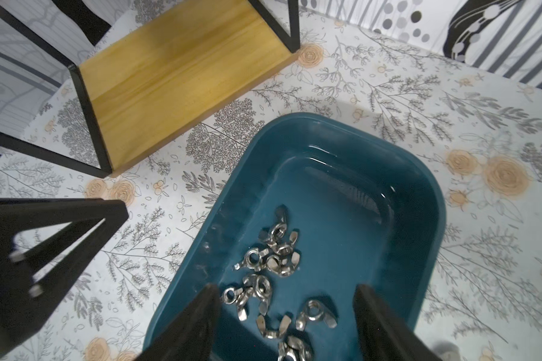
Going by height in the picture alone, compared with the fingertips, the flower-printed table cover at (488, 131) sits higher.
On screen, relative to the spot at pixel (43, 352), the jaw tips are higher.
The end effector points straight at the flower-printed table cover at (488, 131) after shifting 22cm to the right and 3cm up.
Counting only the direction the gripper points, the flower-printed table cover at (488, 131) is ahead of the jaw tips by 16cm.
